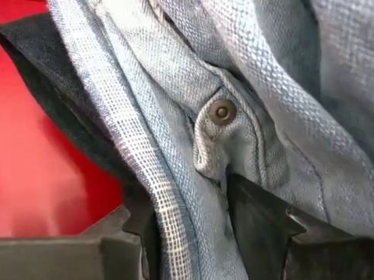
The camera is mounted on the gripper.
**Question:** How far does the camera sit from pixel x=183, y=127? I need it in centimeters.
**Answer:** Pixel x=183, y=127 is at a depth of 9.6 centimeters.

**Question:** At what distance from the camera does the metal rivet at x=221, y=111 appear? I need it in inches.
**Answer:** Along the camera's viewing axis, the metal rivet at x=221, y=111 is 3.7 inches out.

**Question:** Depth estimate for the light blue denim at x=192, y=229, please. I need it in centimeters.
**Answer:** The depth of the light blue denim at x=192, y=229 is 8.4 centimeters.

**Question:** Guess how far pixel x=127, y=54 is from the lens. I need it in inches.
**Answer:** Along the camera's viewing axis, pixel x=127, y=54 is 3.5 inches out.

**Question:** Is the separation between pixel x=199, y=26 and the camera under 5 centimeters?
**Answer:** no

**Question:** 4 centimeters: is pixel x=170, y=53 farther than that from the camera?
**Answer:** yes

